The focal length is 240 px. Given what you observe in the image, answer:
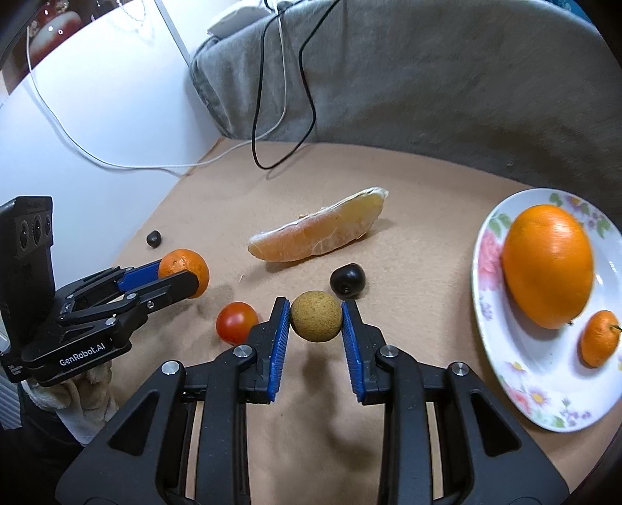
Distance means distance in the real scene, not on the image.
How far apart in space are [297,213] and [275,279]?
0.236 feet

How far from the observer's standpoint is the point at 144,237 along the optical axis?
0.311m

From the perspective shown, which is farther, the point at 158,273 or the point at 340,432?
the point at 158,273

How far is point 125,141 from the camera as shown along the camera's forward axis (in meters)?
0.269

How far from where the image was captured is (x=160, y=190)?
13.97 inches

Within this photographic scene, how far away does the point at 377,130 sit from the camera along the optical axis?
239 millimetres

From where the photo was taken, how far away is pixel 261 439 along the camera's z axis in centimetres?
11.3

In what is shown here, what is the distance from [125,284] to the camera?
144mm

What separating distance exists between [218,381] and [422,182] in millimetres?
221

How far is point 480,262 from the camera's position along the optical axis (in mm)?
118

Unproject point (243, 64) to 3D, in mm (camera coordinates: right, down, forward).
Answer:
(-92, -243, 244)

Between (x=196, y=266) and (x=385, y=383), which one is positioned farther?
(x=196, y=266)

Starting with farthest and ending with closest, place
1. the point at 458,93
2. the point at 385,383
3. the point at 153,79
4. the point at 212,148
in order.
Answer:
the point at 212,148
the point at 153,79
the point at 458,93
the point at 385,383

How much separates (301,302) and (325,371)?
0.060 metres

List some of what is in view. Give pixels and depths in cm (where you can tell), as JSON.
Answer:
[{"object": "dark fruit", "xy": [347, 280], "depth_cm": 15.2}, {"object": "pomelo segment", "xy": [319, 235], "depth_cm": 18.1}, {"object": "small brown round fruit", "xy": [315, 321], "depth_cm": 10.3}, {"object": "floral plate", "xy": [532, 381]}, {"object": "small mandarin", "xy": [598, 338]}, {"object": "red tomato", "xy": [236, 321], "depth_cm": 15.1}]

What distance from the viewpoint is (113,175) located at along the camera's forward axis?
272 millimetres

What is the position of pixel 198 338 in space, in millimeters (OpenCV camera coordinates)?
(-97, 79, 175)

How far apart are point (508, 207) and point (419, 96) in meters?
0.127
